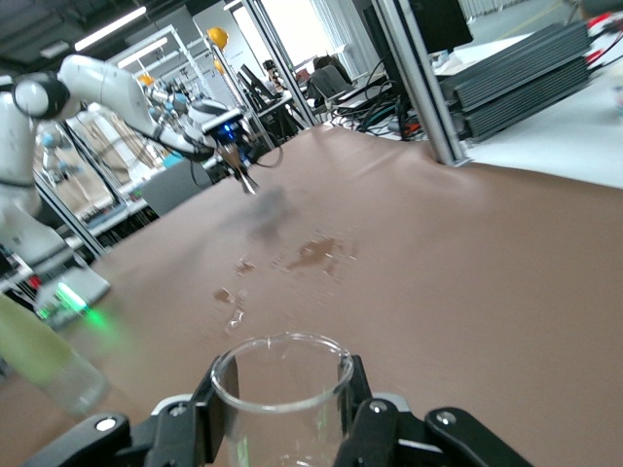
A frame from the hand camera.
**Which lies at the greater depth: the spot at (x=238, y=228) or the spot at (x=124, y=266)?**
spot at (x=124, y=266)

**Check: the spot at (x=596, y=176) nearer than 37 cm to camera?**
No.

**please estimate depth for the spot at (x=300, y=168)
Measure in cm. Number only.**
124.2

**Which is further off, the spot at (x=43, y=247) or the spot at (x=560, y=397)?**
spot at (x=43, y=247)

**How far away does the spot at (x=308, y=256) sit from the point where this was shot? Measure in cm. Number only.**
69.0

